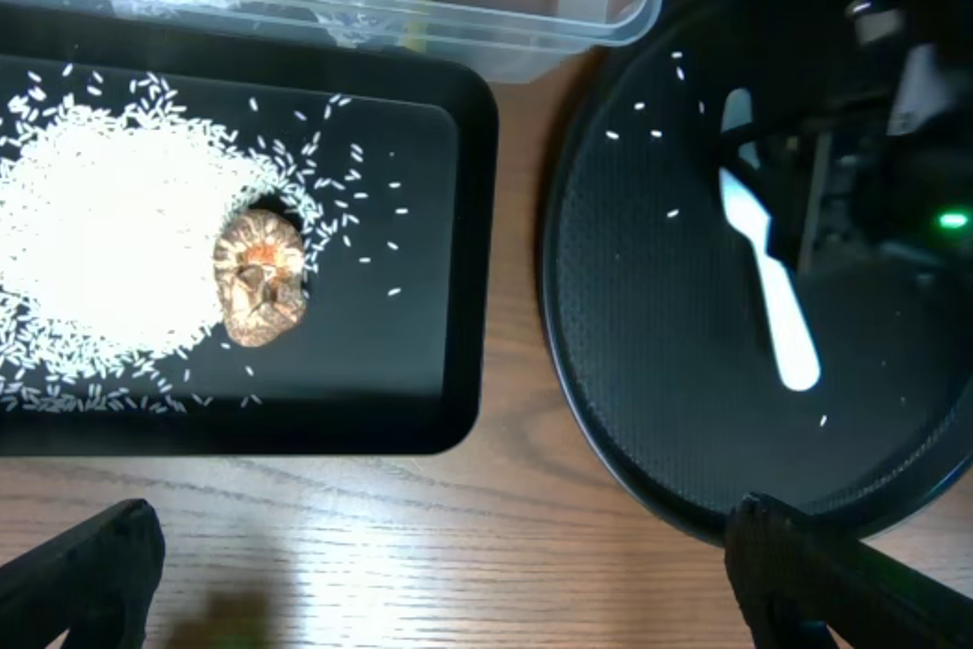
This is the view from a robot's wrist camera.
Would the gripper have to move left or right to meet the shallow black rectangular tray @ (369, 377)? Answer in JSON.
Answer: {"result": "left"}
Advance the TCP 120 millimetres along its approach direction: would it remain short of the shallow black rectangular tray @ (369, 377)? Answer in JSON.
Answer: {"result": true}
